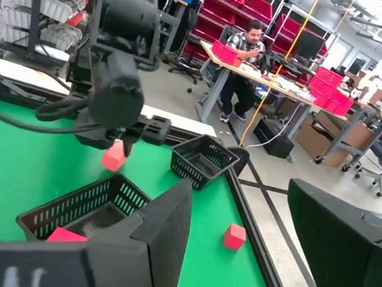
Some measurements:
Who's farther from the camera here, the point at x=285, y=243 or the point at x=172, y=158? The point at x=285, y=243
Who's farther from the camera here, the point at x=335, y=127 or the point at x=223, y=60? The point at x=335, y=127
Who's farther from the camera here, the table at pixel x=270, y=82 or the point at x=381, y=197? The point at x=381, y=197
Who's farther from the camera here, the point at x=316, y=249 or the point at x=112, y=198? The point at x=112, y=198
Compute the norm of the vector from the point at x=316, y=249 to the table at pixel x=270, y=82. Approx. 2.69 meters
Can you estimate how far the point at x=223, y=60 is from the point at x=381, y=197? Approx. 3.02 meters
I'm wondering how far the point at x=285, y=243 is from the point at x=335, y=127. Approx. 2.22 meters
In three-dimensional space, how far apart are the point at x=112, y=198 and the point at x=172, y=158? Approx. 0.16 meters
